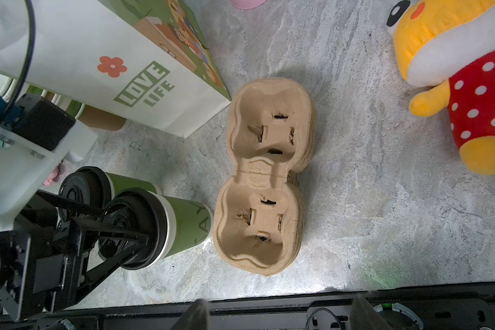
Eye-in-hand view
The yellow plush or the brown pulp carrier: which is closer to the fingertips of the gripper?
Answer:
brown pulp carrier
Can you say whether the white paper bag at 105,55 must move left to come in line with the gripper, which is not moving? Answer yes or no.
Answer:
No.
Looking from the white paper bag at 105,55 in the image, is the brown pulp carrier up or down?
Answer:
down
Does moving the gripper forward 9 centimetres result in the fingertips stopping short of the white paper bag at 105,55? Answer yes or no.
Answer:
Yes.
